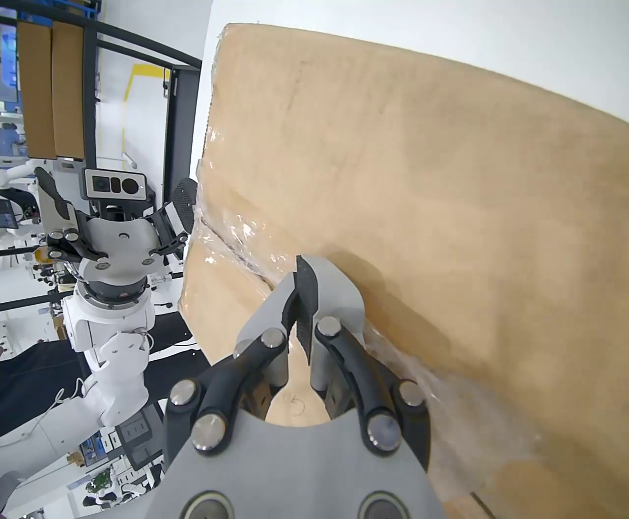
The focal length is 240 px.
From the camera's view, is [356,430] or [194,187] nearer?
[356,430]

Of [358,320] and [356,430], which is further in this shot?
[358,320]

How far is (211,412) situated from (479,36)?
29.6cm

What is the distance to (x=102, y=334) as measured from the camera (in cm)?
30.9

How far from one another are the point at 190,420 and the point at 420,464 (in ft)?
0.20

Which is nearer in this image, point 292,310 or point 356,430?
point 356,430

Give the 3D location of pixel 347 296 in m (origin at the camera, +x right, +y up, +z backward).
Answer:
(0.016, -0.013, -0.097)

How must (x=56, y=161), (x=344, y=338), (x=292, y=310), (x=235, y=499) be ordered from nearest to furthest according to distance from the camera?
1. (x=235, y=499)
2. (x=344, y=338)
3. (x=292, y=310)
4. (x=56, y=161)

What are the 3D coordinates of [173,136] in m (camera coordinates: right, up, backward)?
(-0.550, 0.534, -0.962)

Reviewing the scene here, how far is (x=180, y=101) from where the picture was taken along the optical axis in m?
0.87

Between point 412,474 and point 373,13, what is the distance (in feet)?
1.14

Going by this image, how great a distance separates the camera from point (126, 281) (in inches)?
10.09

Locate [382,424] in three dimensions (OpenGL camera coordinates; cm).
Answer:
(2.0, -4.1, -6.1)

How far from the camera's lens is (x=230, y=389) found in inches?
2.69

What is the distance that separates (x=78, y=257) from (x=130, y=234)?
0.05 m

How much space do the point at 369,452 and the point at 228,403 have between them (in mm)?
39

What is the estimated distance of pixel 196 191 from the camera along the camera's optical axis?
9.09 inches

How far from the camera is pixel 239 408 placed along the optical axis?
6.7cm

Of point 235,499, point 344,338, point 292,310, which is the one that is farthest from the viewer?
point 292,310

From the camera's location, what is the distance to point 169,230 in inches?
9.72

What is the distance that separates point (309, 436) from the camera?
0.06 metres

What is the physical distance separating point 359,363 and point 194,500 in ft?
0.17

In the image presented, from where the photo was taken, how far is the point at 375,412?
0.209 feet
